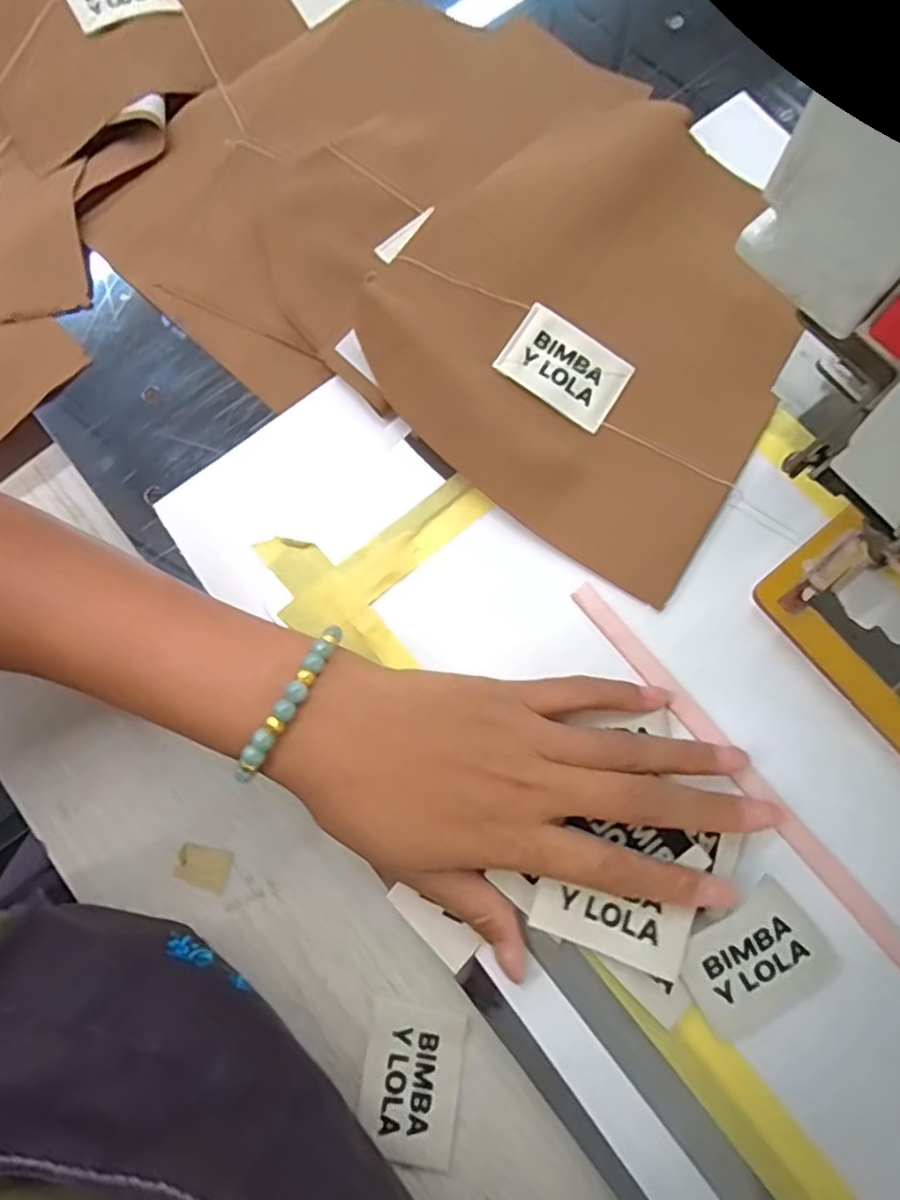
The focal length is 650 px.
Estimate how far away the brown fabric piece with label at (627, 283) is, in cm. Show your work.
Edge pixels: (435, 209), (730, 492)
Physical size ≈ 20.0 cm
Apparent size = √((730 − 435)² + (492 − 209)²) = 409 px
Depth = focal length × physical size ÷ apparent size = 650 × 20.0 ÷ 409 = 31.8 cm
